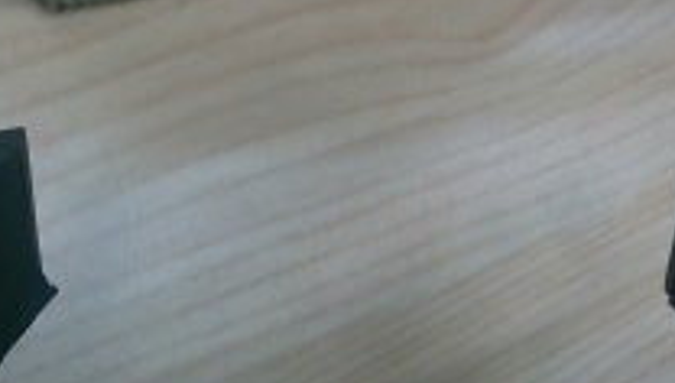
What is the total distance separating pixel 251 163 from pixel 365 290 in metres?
0.035

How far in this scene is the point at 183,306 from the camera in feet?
0.440

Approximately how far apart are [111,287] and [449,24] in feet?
0.319

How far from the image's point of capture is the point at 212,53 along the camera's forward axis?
0.159 m

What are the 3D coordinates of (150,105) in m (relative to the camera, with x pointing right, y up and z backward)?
(-0.041, 0.019, -0.152)

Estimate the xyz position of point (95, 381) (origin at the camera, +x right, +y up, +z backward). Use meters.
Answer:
(-0.044, -0.034, -0.127)

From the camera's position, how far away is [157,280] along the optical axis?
136 mm

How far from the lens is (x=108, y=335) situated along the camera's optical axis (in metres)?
0.130

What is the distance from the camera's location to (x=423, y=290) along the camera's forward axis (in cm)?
14.1

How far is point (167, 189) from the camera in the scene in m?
0.144

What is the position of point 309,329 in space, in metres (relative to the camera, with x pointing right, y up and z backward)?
(-0.005, -0.026, -0.135)

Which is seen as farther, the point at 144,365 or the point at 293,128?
the point at 293,128

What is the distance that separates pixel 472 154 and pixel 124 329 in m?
0.080

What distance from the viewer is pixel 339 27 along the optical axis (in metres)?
0.165

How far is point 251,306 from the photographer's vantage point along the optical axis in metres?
0.136

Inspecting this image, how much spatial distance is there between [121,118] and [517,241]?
8.7cm

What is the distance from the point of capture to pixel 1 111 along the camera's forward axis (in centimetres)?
14.8

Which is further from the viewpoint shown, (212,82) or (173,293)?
(212,82)

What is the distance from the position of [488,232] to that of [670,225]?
0.127 ft
